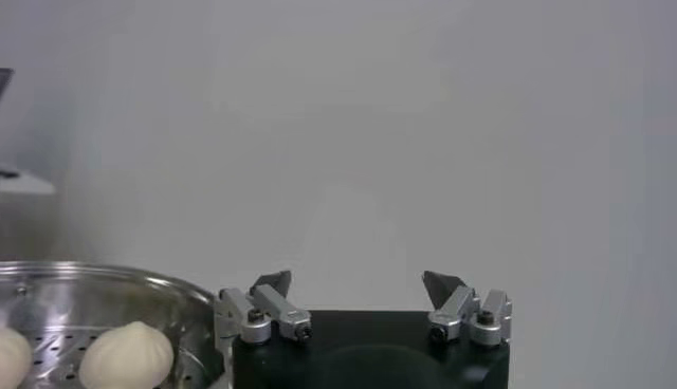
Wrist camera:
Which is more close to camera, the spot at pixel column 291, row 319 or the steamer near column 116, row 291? The spot at pixel column 291, row 319
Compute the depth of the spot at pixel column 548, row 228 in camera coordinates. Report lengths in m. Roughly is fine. 0.39 m
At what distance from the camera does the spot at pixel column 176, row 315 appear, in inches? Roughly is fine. 15 in
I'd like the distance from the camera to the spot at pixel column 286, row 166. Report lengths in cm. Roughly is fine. 59 cm
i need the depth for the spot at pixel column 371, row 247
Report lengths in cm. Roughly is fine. 50 cm
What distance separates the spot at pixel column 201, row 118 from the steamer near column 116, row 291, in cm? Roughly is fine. 40 cm
